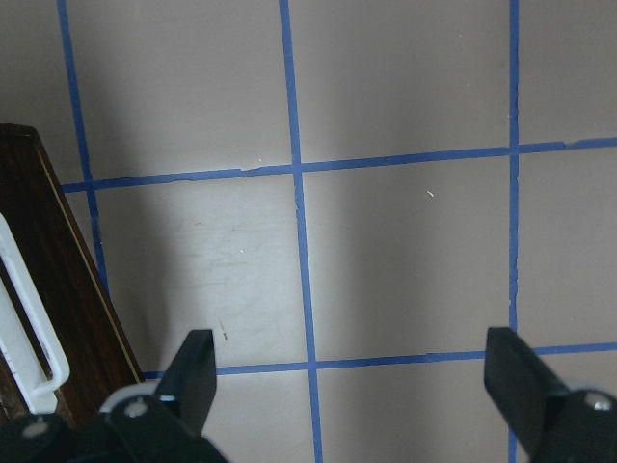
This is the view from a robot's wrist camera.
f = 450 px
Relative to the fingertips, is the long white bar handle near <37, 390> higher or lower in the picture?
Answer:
lower
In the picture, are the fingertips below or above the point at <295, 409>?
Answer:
above
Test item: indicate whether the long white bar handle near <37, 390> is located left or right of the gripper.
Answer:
left
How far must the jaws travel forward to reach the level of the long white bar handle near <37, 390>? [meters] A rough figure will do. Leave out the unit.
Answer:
0.18
